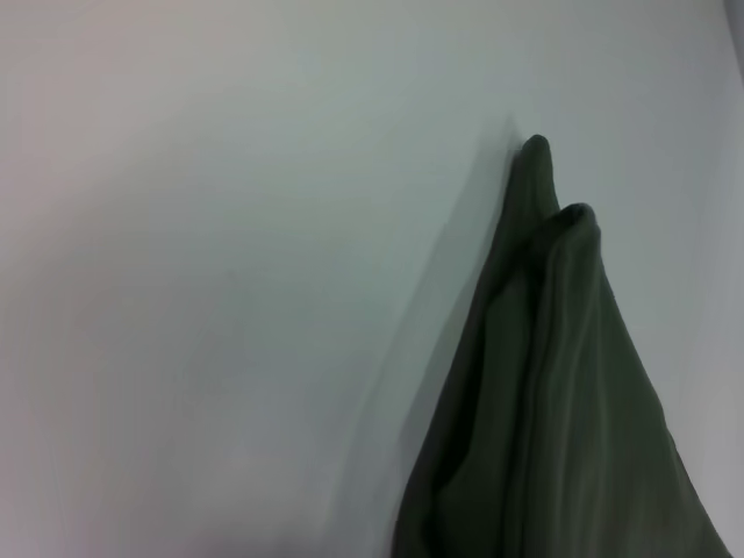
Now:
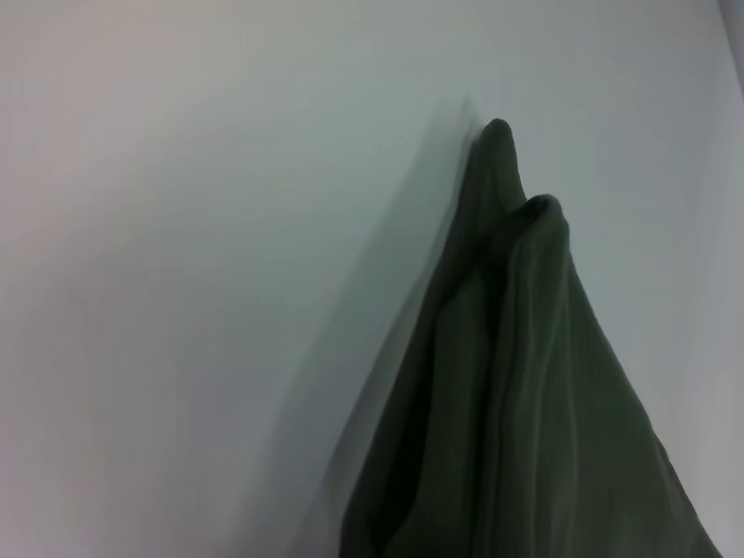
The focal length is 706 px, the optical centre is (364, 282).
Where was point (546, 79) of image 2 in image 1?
[577, 98]
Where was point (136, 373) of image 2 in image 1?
[275, 339]
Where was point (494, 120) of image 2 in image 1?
[534, 136]
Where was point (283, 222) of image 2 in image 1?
[374, 221]
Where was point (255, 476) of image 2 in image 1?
[355, 428]
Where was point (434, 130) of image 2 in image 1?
[486, 144]
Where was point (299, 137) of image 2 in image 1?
[386, 150]
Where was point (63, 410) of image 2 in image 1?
[229, 364]
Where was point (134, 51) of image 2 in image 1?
[273, 81]
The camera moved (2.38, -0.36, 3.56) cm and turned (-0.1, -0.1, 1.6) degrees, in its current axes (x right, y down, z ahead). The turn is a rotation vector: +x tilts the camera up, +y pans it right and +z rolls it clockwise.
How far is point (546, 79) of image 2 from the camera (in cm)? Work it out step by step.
Same point in image 1: (577, 98)
Lens distortion: small
Without the rotation = (577, 98) rotated by (0.1, 0.1, -1.6) degrees = (573, 91)
Disparity in x = 573 - 546 = 27 px
Pixels from centre = 573 - 364 = 209 px
Depth = (focal length * move right - pixels from centre * move ahead) / disparity = (706 * 2.38 - 209 * 3.56) / 27 = (1680.28 - 744.04) / 27 = 936.24 / 27 = 34.7 cm
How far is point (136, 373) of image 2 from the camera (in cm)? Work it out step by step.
Same point in image 1: (275, 339)
Lens distortion: small
Without the rotation = (275, 339) rotated by (0.1, 0.1, -1.6) degrees = (278, 340)
Disparity in x = 278 - 136 = 142 px
Pixels from centre = 278 - 364 = -86 px
Depth = (focal length * move right - pixels from centre * move ahead) / disparity = (706 * 2.38 - (-86) * 3.56) / 142 = (1680.28 - (-306.16)) / 142 = 1986.44 / 142 = 14.0 cm
